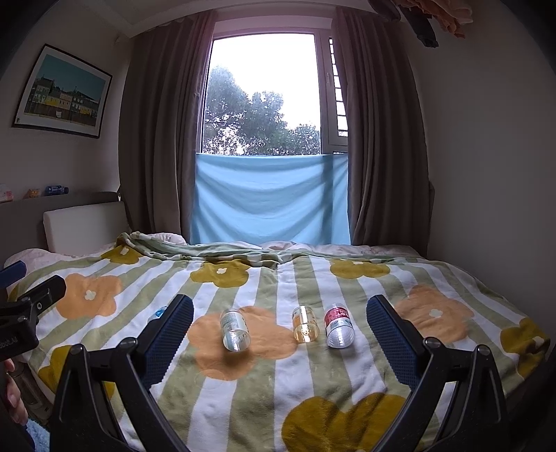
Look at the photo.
straight-line distance the red-label cup near 338,327 to the spot at pixel 431,341 (cm): 38.7
point-to-point distance the yellowish cup near 305,325–the green-label cup near 235,330 (cm): 15.6
closer to camera (the spot at pixel 369,255 vs the green-label cup near 235,330): green-label cup near 235,330
closer to viewer the yellowish cup near 305,325 vs the spot at pixel 248,102: yellowish cup near 305,325
the spot at pixel 289,68 vs the red-label cup near 338,327 nearer: red-label cup near 338,327
